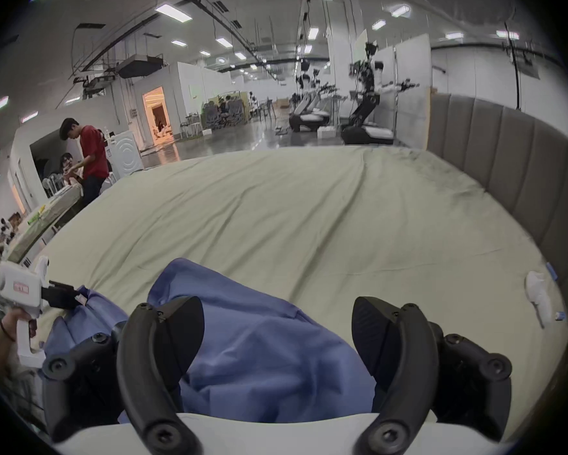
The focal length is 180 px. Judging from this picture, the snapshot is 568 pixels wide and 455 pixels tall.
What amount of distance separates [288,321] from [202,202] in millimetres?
403

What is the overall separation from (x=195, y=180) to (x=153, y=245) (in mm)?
362

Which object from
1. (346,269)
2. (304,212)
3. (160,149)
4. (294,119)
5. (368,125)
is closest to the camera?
(346,269)

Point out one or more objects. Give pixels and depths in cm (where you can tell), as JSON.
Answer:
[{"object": "grey padded headboard", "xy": [509, 158]}, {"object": "crumpled blue shirt", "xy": [262, 350], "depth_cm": 16.8}]

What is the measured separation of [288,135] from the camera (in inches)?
138.01

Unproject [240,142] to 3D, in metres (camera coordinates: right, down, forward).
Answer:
(-0.924, -1.806, 3.586)

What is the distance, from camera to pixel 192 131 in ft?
17.416

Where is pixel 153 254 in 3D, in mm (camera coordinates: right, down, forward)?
(-267, 57, 314)

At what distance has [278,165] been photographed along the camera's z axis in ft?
2.112

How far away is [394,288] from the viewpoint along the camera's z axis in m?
0.227

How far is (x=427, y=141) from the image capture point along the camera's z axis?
75.2 centimetres

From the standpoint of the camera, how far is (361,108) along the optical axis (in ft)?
6.245

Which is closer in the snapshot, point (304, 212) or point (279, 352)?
point (279, 352)

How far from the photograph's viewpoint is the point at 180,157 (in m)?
3.425

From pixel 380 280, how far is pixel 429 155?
2.840 ft

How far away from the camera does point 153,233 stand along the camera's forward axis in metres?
0.370

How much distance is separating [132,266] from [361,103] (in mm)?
2627

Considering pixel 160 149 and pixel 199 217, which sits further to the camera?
pixel 160 149
